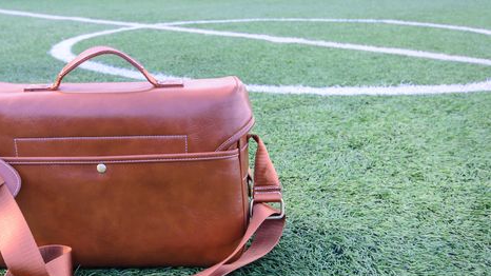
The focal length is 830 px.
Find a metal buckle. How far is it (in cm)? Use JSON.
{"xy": [270, 216], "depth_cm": 115.2}
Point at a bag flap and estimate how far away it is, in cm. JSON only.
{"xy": [109, 113], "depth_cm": 105.8}
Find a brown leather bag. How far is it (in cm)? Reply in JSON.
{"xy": [109, 185], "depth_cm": 107.7}
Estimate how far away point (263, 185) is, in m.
1.18
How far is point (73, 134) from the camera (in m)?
1.07
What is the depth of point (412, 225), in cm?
120.6
